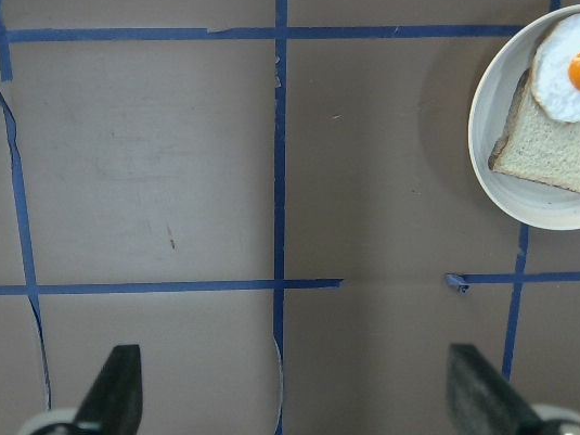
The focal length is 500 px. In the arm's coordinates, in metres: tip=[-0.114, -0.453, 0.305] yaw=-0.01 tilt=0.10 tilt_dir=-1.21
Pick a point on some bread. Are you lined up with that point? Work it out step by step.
Bread: pixel (538, 148)
Spot straight below the gripper: (254, 170)
Offset right in the image ≈ 0.253 m
Offset up in the image ≈ 0.017 m
Image right, in the arm's axes = (cos(yaw), sin(yaw)) = (cos(-0.01), sin(-0.01)) = (1.000, -0.010)
Image up, in the arm's axes = (-sin(yaw), cos(yaw)) = (0.010, 1.000)
Move = offset right · image right + offset up · image up = 0.253 · (1.000, -0.010) + 0.017 · (0.010, 1.000) = (0.253, 0.014) m
Goal = tip + move = (-0.114, -0.453) + (0.253, 0.014) = (0.139, -0.439) m
Distance to move = √(0.253² + 0.014²) = 0.253 m
Lined up (within 0.02 m)? 0.253 ≥ 0.02, so no
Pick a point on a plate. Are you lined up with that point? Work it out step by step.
Plate: pixel (543, 206)
Spot straight below the gripper: (254, 170)
Offset right in the image ≈ 0.269 m
Offset up in the image ≈ -0.041 m
Image right, in the arm's axes = (cos(yaw), sin(yaw)) = (cos(-0.01), sin(-0.01)) = (1.000, -0.010)
Image up, in the arm's axes = (-sin(yaw), cos(yaw)) = (0.010, 1.000)
Move = offset right · image right + offset up · image up = 0.269 · (1.000, -0.010) + (-0.041) · (0.010, 1.000) = (0.269, -0.044) m
Goal = tip + move = (-0.114, -0.453) + (0.269, -0.044) = (0.155, -0.497) m
Distance to move = √(0.269² + (-0.044)²) = 0.273 m
Lined up (within 0.02 m)? 0.273 ≥ 0.02, so no
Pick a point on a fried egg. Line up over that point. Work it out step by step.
Fried egg: pixel (563, 82)
Spot straight below the gripper: (254, 170)
Offset right in the image ≈ 0.262 m
Offset up in the image ≈ 0.074 m
Image right, in the arm's axes = (cos(yaw), sin(yaw)) = (cos(-0.01), sin(-0.01)) = (1.000, -0.010)
Image up, in the arm's axes = (-sin(yaw), cos(yaw)) = (0.010, 1.000)
Move = offset right · image right + offset up · image up = 0.262 · (1.000, -0.010) + 0.074 · (0.010, 1.000) = (0.263, 0.071) m
Goal = tip + move = (-0.114, -0.453) + (0.263, 0.071) = (0.149, -0.382) m
Distance to move = √(0.263² + 0.071²) = 0.272 m
Lined up to begin with (within 0.02 m)? 0.272 ≥ 0.02, so no
